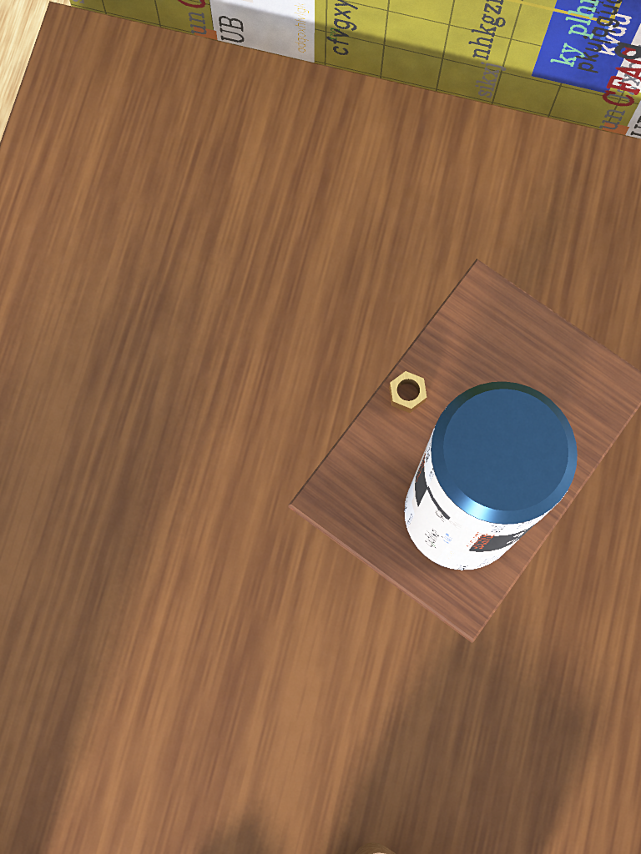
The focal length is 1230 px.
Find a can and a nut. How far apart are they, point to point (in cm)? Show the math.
Can: pixel (489, 474), depth ≈ 43.7 cm
Nut: pixel (412, 381), depth ≈ 57.9 cm
Difference in the image plane ≈ 4.2 cm
Depth difference = 57.9 - 43.7 = 14.2 cm
Total distance = sqrt(difference in the image plane^2 + depth difference^2) = sqrt(4.2^2 + 14.2^2) = 14.8 cm
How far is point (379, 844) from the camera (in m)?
0.769
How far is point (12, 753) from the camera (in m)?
0.788
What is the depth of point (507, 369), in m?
0.587
